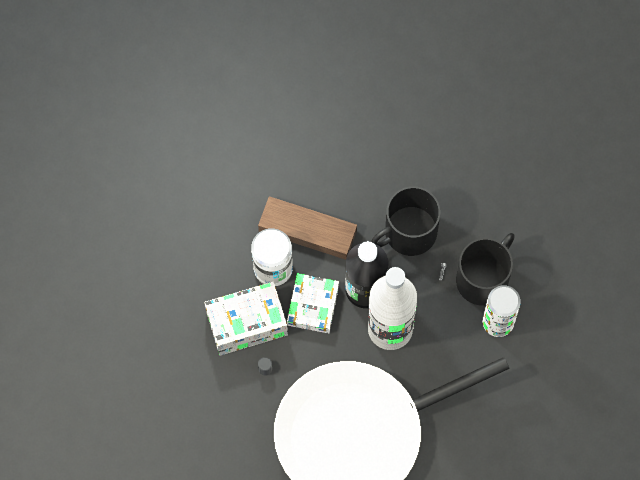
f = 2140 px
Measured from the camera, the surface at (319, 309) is 3.57 meters away.
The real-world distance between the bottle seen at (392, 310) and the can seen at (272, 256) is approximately 0.24 meters.
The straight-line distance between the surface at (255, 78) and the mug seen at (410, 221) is 0.38 meters.
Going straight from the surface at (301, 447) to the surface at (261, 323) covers 0.21 meters.
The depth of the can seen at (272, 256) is 3.50 meters.
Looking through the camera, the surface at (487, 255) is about 3.62 meters away.
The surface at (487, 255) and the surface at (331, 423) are 0.39 meters apart.
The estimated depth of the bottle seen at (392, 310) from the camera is 3.39 meters.
